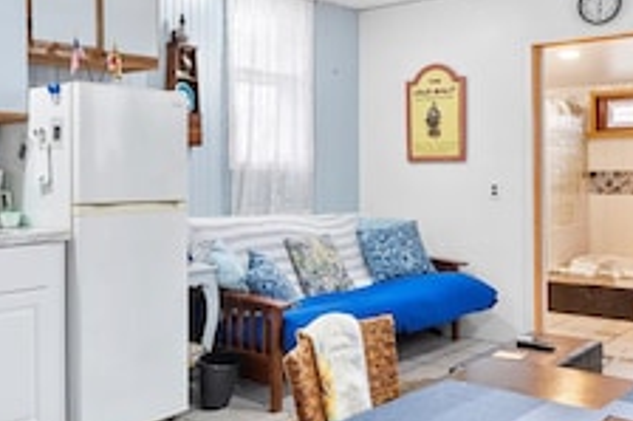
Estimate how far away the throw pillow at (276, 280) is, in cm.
443.9
